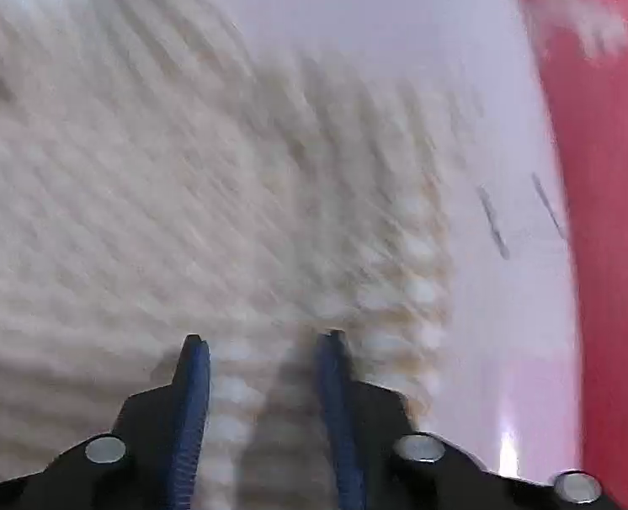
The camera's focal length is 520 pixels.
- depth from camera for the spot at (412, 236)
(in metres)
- Maybe 0.157 metres.
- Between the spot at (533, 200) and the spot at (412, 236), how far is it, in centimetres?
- My estimate is 7.1 centimetres.
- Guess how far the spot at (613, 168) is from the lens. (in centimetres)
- Approximately 20.2 centimetres.
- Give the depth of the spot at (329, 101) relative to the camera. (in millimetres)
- Approximately 189 millimetres.
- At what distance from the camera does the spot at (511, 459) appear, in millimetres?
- Around 141 millimetres.
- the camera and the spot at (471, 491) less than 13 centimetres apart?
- Yes
